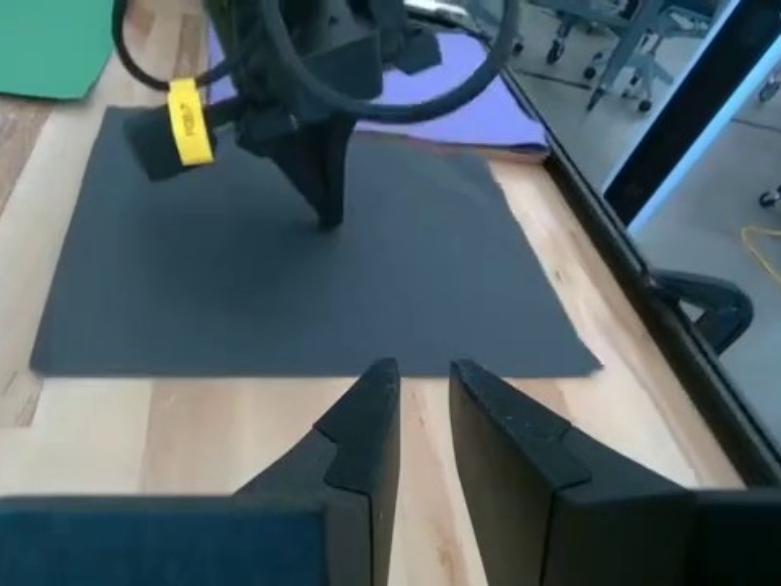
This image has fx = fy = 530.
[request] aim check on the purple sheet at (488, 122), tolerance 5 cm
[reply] nope
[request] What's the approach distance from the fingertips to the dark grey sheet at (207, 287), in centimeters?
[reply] About 17.5 cm.
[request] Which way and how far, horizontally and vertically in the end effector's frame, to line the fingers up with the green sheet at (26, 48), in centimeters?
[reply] To center the green sheet at (26, 48) on the tool axis, the gripper moves 27.7 cm to the left and 9.2 cm up.
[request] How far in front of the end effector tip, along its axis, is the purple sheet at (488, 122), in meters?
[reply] Approx. 0.421 m.
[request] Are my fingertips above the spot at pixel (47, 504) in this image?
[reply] Yep.
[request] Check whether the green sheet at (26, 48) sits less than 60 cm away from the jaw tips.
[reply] yep
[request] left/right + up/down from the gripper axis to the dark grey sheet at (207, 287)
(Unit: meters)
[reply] It's 0.105 m to the left and 0.041 m down.
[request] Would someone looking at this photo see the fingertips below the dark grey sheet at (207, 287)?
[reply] Yep.
